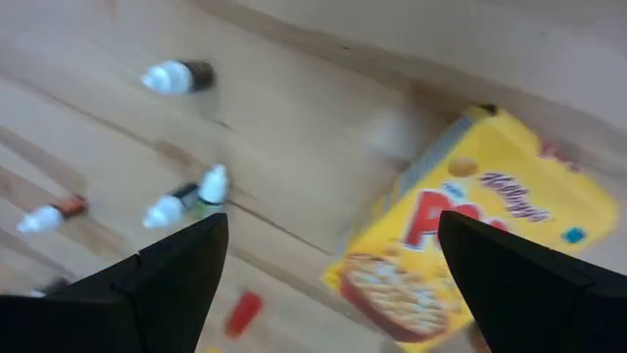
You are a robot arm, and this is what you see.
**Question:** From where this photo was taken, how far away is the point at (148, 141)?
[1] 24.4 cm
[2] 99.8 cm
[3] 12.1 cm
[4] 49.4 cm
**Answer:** 1

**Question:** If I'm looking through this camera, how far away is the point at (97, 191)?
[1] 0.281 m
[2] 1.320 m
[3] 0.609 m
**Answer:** 1

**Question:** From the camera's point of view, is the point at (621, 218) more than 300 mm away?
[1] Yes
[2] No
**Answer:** 2

